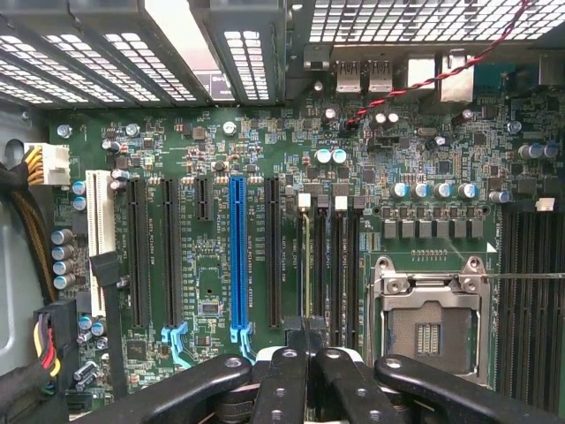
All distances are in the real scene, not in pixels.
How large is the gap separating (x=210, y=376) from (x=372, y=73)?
17.4 centimetres

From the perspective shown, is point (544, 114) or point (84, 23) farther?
point (544, 114)

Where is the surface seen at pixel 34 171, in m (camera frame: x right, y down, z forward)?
(-0.135, -0.024, 0.189)

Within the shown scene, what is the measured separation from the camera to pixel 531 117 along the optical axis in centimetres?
21.2

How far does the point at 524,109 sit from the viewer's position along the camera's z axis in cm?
21.1

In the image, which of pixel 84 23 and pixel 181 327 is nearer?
pixel 84 23

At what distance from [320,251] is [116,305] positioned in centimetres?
12.8

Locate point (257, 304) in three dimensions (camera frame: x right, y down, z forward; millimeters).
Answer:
(-15, 55, 219)

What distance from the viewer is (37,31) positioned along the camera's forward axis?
11.2 centimetres

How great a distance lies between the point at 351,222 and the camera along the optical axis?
8.40 inches

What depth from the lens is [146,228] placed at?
0.217 m

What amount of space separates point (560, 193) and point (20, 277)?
1.075 feet

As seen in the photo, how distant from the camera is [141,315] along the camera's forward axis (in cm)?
21.1

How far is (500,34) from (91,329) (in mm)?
279

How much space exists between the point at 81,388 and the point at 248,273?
0.125 m

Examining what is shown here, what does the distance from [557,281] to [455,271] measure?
0.215 ft

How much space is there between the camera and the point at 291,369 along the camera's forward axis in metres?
0.096

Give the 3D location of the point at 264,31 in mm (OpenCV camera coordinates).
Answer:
(-6, -61, 115)

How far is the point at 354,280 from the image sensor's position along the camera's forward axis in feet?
0.709

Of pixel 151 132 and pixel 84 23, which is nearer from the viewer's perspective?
pixel 84 23

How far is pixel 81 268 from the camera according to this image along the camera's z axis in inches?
8.62
